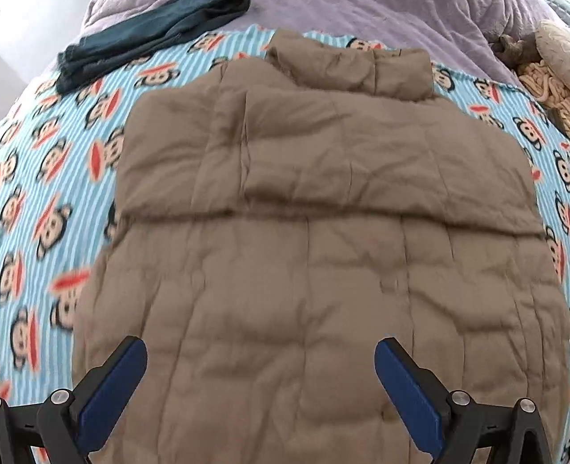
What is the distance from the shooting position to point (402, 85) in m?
0.298

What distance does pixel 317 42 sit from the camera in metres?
0.319

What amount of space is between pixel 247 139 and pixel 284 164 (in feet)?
0.151

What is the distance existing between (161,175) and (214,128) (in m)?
0.071

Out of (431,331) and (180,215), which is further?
(180,215)

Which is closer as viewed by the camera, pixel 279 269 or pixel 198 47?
pixel 279 269

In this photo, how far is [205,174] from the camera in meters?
0.237

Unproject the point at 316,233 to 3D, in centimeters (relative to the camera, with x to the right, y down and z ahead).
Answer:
(2.6, 0.1, 23.1)

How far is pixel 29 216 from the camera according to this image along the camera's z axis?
264 mm

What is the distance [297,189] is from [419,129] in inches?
6.18

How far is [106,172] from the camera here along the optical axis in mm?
286

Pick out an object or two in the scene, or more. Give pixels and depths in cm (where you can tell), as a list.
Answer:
- tan puffer jacket (302, 232): 23.1 cm
- monkey-print blanket (13, 205)
- purple quilt (368, 5)
- folded dark blue garment (150, 31)

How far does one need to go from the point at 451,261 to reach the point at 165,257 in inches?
10.17

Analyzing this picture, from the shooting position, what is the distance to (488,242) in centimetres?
23.0

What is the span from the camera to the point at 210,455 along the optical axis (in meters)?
0.149

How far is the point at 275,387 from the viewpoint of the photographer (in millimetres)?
175

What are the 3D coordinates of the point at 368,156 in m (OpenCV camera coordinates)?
(0.078, -0.071, 0.241)

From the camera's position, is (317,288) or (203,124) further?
(203,124)
